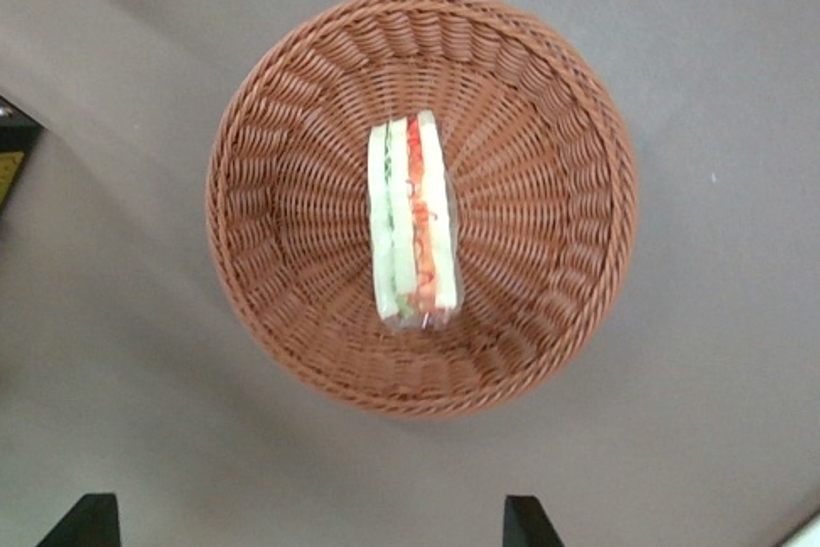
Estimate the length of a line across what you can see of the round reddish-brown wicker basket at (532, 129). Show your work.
Actual size: about 29.0 cm
Opposite edges: (208, 203), (635, 203)
Apparent size = 635 - 208 = 427 px
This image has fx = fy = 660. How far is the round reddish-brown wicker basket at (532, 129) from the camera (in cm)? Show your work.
Depth = focal length * actual size / apparent size = 660 * 29.0 / 427 = 44.8 cm
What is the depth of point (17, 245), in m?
0.558
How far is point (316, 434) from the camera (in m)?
0.562
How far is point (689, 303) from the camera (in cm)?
48.7
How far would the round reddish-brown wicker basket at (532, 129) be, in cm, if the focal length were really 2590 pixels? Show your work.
Depth = focal length * actual size / apparent size = 2590 * 29.0 / 427 = 175.9 cm
